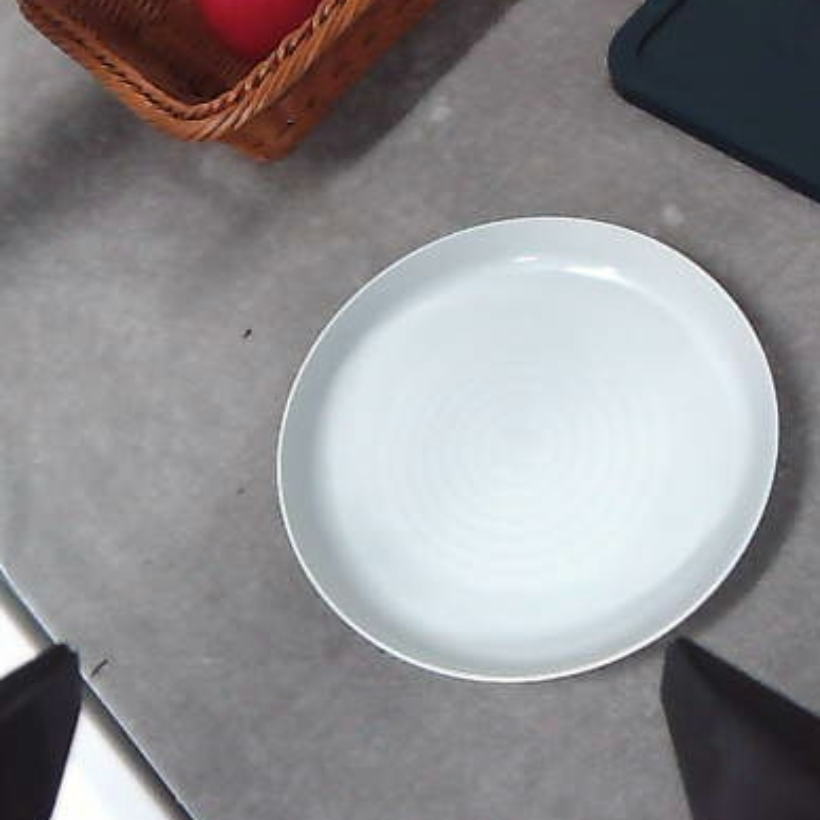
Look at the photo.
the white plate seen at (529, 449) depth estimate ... 364 mm
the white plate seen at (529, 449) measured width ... 186 mm
